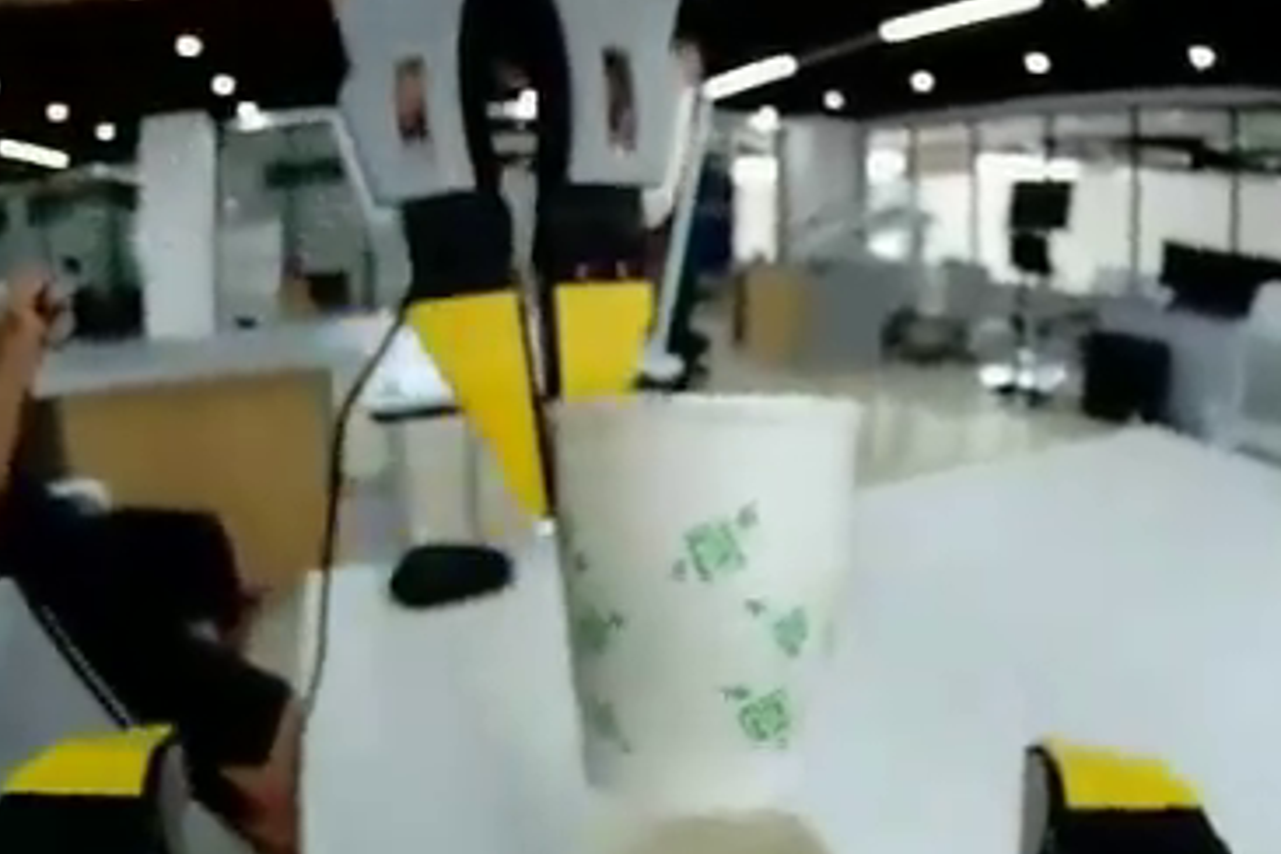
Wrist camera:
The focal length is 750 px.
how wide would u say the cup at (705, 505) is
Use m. 0.055 metres
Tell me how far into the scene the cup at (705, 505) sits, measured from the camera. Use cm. 13.1 centimetres
